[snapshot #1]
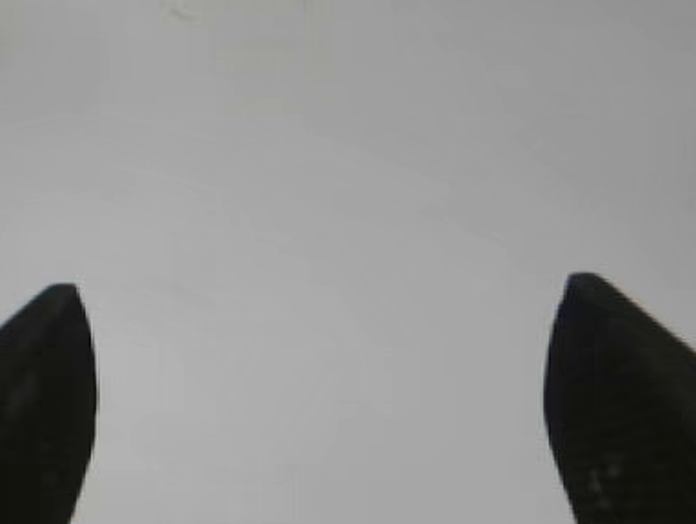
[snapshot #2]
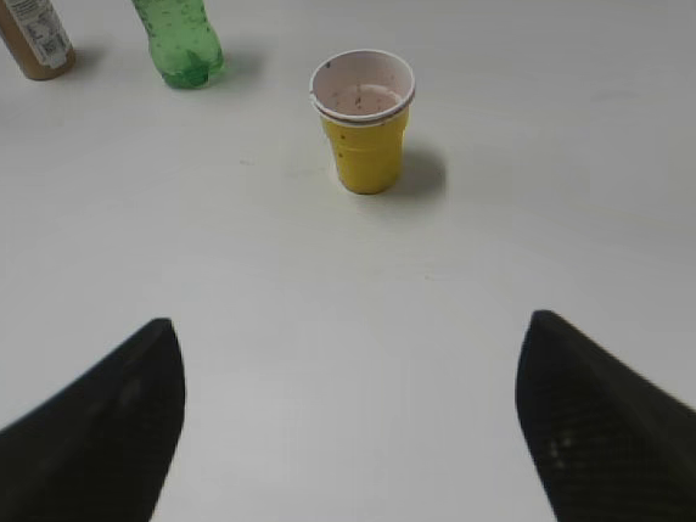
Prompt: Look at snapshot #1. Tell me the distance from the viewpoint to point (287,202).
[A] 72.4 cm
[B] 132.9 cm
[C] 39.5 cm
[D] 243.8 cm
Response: C

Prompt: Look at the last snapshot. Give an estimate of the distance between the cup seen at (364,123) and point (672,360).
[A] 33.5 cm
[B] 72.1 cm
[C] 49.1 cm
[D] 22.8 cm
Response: D

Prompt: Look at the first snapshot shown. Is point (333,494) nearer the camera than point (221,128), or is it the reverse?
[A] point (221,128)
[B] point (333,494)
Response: B

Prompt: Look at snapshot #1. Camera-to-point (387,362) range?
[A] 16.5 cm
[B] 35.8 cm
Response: B

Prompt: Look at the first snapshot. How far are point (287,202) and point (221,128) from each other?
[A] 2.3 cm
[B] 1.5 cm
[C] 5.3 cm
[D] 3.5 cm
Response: C

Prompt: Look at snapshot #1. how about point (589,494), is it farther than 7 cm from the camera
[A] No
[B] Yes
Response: B

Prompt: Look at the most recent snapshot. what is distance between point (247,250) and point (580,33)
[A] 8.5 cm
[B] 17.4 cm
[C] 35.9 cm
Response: C

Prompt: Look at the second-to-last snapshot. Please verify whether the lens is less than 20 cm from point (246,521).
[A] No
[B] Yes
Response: A

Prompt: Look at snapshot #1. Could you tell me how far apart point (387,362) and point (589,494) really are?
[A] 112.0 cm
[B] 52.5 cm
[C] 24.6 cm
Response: C

